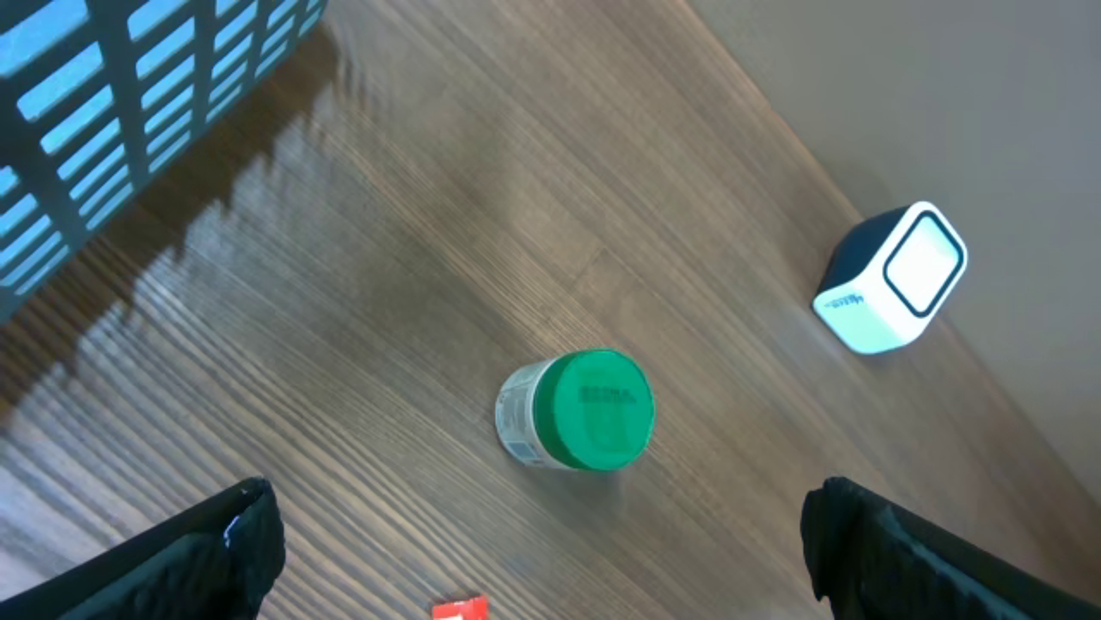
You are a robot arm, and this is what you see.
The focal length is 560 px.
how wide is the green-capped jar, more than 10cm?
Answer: no
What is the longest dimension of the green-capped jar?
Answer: roughly 9.8cm
